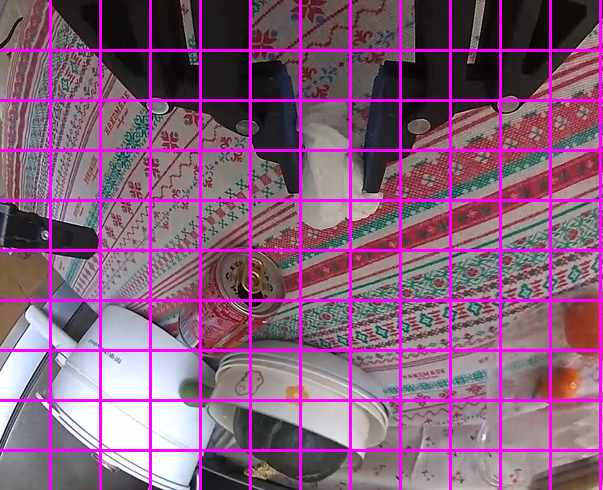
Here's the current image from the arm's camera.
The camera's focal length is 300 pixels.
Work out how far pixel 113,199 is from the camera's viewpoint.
8 inches.

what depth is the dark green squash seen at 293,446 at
7 inches.

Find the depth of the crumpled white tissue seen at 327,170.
4 inches.

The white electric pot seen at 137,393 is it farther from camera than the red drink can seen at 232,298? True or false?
True.

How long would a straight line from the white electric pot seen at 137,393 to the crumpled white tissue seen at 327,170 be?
12 inches.

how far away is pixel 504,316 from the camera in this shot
6 inches.

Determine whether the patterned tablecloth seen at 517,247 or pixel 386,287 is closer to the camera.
The patterned tablecloth seen at 517,247.

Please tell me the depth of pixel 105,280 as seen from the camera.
13 inches.

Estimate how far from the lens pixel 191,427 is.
11 inches.

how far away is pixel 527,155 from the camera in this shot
4 inches.

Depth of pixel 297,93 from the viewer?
5 inches.

